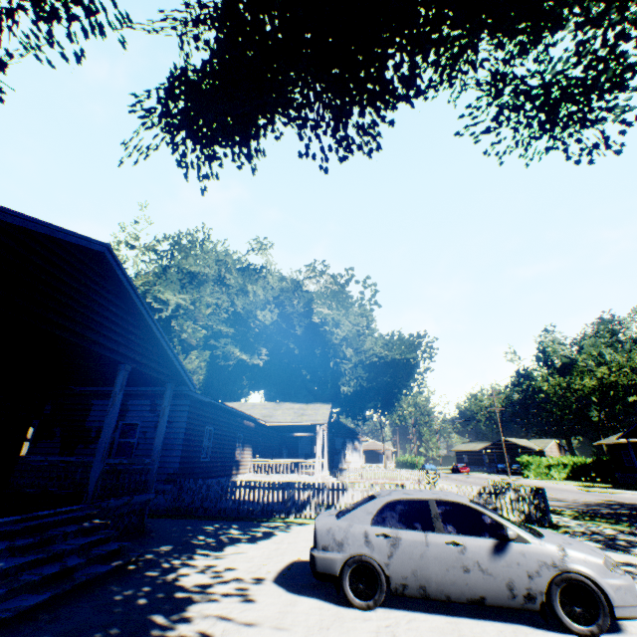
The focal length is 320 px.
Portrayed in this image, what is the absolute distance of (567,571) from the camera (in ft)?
15.2

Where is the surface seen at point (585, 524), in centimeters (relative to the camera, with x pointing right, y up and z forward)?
(987, -759, 1176)

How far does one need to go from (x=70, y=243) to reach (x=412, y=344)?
26.4 meters

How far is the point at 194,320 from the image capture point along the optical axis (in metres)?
31.4

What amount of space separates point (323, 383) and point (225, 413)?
70.1 feet

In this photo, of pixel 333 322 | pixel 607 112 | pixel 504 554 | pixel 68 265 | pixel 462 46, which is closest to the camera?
pixel 504 554

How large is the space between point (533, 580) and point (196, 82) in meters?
13.9

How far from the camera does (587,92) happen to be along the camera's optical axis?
34.6 ft

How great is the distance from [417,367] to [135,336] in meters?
25.1

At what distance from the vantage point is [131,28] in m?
9.94

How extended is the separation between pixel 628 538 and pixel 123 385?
15704mm

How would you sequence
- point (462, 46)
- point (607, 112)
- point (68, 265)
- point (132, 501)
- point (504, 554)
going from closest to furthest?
point (504, 554) → point (68, 265) → point (132, 501) → point (607, 112) → point (462, 46)

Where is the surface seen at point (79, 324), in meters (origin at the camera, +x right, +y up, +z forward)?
(-5.53, -0.15, 7.36)

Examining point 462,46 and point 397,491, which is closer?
point 397,491

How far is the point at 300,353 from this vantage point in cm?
3064

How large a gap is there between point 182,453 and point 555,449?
8112 centimetres

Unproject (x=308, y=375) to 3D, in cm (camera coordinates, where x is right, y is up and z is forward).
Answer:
(-93, -508, 2830)

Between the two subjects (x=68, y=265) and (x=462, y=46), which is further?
(x=462, y=46)

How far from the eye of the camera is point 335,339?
29.7 meters

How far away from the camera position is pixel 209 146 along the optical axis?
1005 centimetres

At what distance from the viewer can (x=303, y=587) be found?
581 cm

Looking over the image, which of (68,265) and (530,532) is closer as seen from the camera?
(530,532)

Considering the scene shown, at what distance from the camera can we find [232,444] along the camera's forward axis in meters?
19.6
